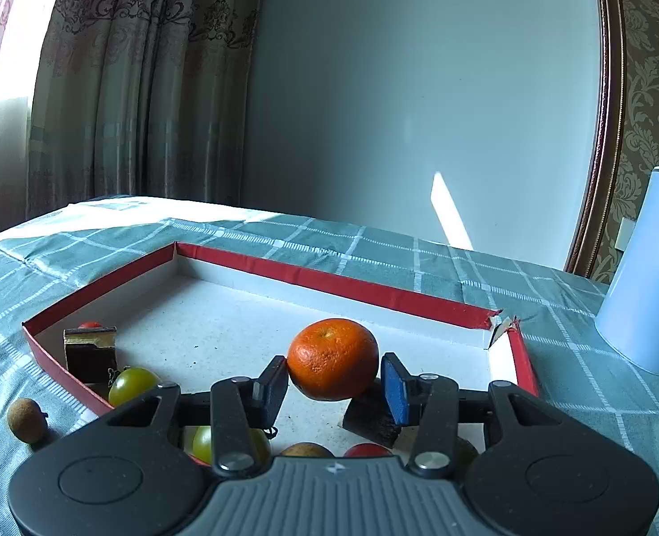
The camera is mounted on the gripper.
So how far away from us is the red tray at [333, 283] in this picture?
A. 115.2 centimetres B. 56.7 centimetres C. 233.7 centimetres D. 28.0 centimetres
D.
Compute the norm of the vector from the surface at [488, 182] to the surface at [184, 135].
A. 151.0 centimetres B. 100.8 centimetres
B.
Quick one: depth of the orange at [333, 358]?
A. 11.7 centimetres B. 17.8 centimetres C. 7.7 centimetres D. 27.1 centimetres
A.
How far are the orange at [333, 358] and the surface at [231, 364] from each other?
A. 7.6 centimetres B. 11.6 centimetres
B.
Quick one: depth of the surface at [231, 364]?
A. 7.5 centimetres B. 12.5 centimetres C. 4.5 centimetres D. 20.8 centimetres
D.
